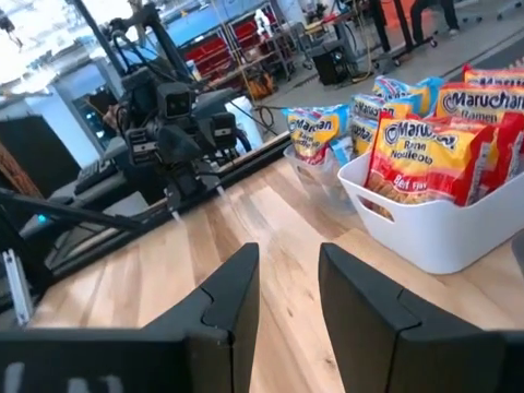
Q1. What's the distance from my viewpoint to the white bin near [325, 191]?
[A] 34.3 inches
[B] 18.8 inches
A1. [B] 18.8 inches

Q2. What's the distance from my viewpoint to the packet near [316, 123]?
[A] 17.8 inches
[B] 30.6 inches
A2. [A] 17.8 inches

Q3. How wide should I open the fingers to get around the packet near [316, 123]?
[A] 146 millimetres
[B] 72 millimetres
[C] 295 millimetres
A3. [B] 72 millimetres

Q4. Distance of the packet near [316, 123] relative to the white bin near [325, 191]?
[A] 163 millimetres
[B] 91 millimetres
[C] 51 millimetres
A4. [B] 91 millimetres

